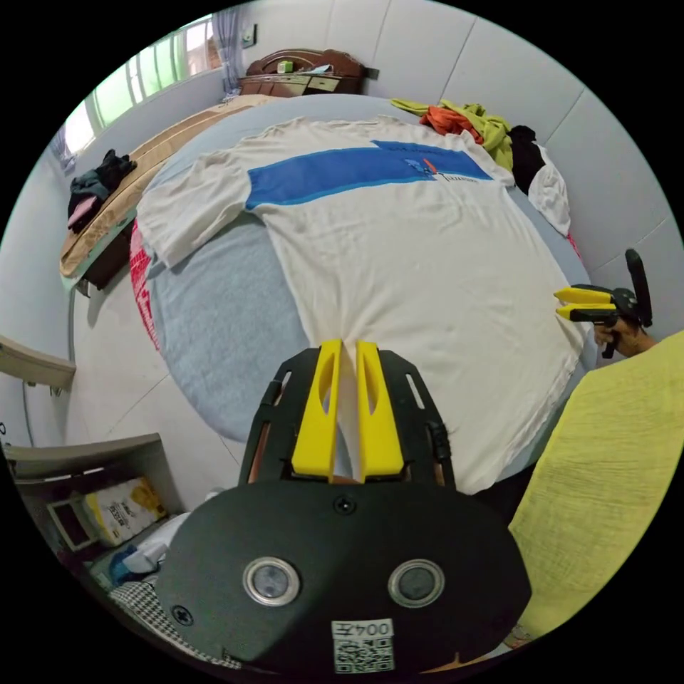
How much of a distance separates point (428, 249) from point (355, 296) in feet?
0.415

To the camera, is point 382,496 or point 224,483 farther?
point 224,483

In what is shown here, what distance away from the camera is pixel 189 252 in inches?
7.47

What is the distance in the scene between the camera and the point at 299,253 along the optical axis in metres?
0.205

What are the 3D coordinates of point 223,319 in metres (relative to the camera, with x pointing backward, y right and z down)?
(-0.183, -0.124, -0.029)

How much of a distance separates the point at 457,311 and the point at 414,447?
7.81 inches

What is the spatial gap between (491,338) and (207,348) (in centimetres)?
32.5

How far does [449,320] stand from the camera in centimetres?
20.9

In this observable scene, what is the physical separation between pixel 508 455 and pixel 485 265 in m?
0.264

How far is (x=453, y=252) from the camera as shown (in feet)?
0.769

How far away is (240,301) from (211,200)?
0.622ft

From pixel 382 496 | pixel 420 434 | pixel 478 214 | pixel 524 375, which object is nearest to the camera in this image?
pixel 382 496

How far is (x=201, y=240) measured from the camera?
7.60 inches

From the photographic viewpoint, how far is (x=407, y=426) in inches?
2.89

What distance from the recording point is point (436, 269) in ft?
0.731

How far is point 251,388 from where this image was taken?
0.565 feet

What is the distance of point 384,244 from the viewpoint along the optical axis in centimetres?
22.1

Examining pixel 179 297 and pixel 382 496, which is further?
pixel 179 297

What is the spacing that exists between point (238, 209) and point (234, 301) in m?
0.124

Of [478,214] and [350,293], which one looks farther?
[478,214]

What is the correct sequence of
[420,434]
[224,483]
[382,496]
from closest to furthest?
[382,496] < [420,434] < [224,483]

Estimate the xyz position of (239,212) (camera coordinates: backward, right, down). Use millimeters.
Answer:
(-197, -132, -169)

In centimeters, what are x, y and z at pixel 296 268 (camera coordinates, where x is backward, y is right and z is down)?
(-20.1, -5.2, -8.4)
